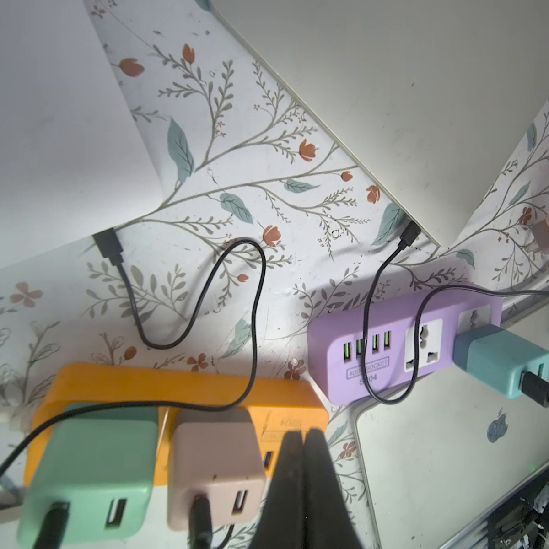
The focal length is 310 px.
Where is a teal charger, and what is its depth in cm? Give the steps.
Location: (494, 355)
Opposite edges: (488, 385), (513, 334)
Apparent size = √((513 - 488)² + (385 - 334)²) = 57 px
Real size ≈ 4.2 cm
Distance = focal length · real size / apparent size = 310 · 4.2 / 57 = 22.8 cm
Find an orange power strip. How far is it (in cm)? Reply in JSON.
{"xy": [284, 406], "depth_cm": 19.0}
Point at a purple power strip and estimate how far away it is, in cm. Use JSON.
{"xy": [336, 330], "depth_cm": 19.8}
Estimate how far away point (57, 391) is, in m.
0.143
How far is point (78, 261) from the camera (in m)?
0.150
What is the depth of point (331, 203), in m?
0.193
